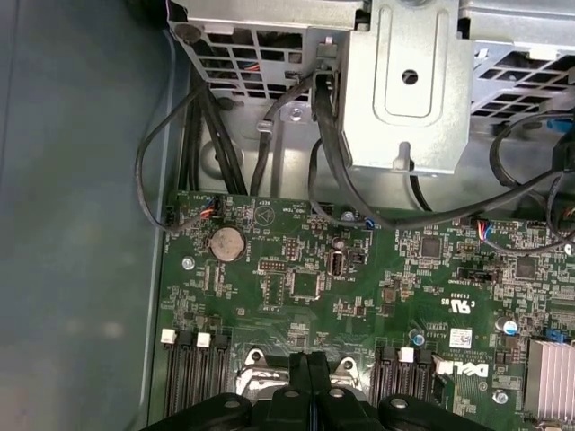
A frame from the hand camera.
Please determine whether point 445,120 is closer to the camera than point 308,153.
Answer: yes
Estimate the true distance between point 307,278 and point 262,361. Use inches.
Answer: 2.2 inches
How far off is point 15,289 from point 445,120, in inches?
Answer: 6.2 inches
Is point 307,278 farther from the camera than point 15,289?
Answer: yes
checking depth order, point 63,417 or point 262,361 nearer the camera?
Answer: point 63,417
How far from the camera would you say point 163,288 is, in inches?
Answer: 8.6 inches
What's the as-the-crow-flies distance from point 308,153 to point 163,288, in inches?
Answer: 4.9 inches
